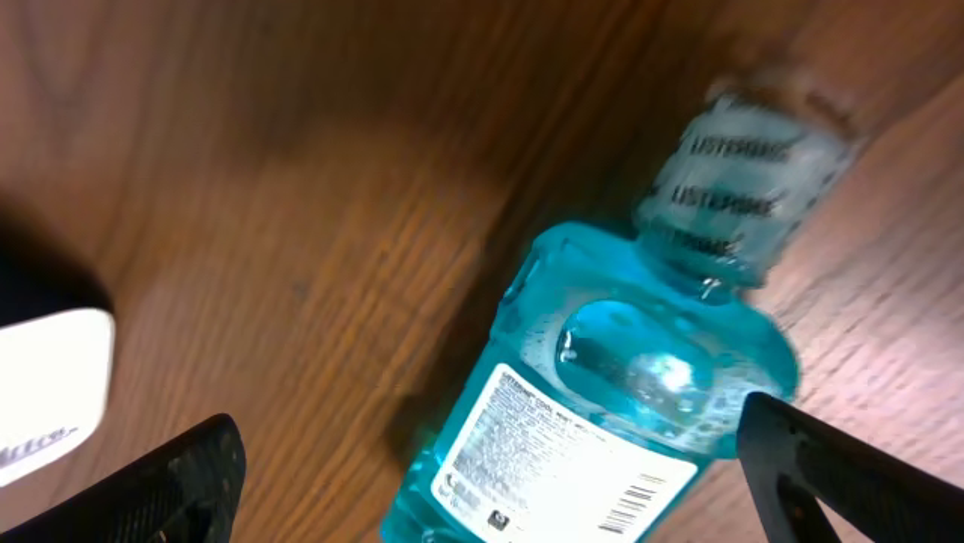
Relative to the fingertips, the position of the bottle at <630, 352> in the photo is higher.
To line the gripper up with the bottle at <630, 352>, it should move 3.6 cm right and 0.5 cm up.
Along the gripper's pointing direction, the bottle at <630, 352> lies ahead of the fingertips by 2.6 cm.
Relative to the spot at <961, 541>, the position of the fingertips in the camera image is higher.
